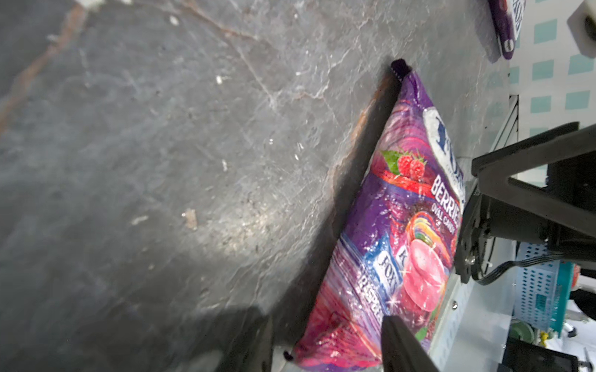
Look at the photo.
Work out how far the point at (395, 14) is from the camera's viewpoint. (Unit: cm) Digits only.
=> 14.6
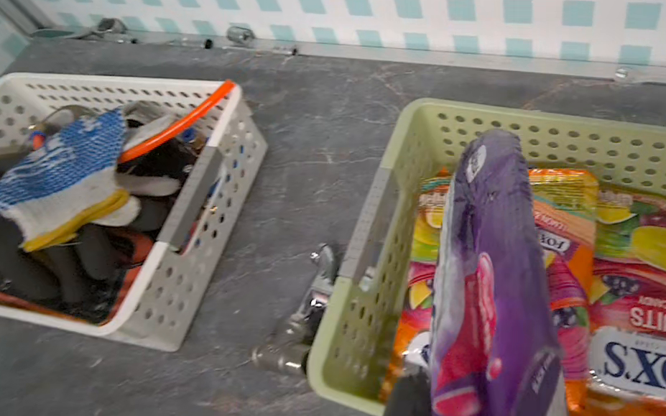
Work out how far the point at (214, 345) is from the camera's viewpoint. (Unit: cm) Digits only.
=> 44.3
